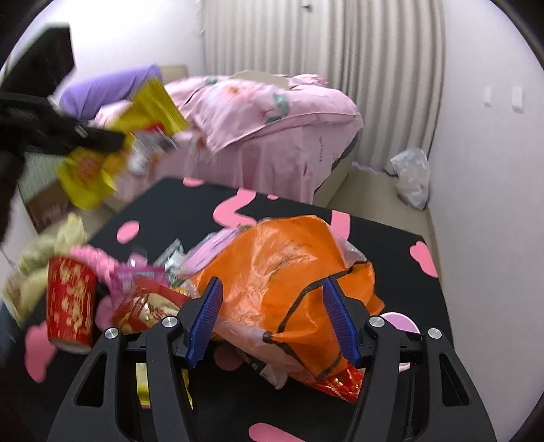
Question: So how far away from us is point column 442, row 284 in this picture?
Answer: 0.73 metres

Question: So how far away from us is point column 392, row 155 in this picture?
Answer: 1.71 metres

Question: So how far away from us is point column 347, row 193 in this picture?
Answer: 1.40 metres

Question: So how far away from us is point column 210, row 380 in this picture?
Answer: 0.14 metres

